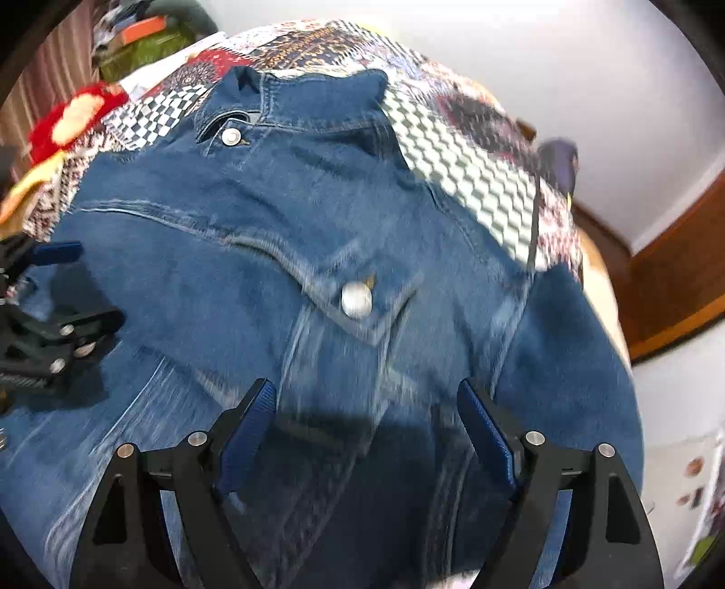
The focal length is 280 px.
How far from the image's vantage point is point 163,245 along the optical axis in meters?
0.154

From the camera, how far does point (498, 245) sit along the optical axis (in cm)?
20.6

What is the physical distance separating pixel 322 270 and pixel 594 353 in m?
0.163

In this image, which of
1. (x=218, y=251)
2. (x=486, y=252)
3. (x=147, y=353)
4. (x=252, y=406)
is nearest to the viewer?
(x=252, y=406)

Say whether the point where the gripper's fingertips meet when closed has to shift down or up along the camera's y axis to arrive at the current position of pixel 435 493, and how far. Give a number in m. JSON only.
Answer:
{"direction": "down", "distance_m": 0.058}

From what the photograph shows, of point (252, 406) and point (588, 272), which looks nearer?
point (252, 406)

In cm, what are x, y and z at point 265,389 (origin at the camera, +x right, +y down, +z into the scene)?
(-3.9, 3.3, 10.1)

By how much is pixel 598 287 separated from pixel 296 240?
0.306 m

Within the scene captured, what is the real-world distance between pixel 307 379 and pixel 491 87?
148.4 centimetres

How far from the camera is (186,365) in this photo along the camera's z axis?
5.04 inches

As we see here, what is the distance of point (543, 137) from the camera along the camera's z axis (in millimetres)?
1043

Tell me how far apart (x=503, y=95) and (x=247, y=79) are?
1.335 metres

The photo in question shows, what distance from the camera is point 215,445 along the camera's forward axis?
66mm

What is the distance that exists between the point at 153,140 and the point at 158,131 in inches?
0.55

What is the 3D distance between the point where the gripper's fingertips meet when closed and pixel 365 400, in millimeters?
17

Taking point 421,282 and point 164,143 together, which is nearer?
point 421,282

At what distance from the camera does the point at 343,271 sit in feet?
0.540

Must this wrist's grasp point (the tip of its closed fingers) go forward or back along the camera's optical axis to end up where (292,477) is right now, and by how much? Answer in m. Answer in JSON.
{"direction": "back", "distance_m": 0.019}

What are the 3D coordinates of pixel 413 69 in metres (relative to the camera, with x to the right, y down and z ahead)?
(0.096, -0.482, 0.410)

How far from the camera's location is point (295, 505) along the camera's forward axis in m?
0.100

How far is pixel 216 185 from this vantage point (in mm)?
174

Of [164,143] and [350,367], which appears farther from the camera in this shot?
[164,143]

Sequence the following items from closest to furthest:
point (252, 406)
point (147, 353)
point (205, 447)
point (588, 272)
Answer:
point (205, 447) → point (252, 406) → point (147, 353) → point (588, 272)

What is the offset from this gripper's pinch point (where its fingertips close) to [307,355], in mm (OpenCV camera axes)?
(-32, -10, 15)

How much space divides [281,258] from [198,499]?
141mm

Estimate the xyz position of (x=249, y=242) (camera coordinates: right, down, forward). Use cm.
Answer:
(-7.4, -4.1, 16.6)

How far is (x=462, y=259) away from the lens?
7.63 inches
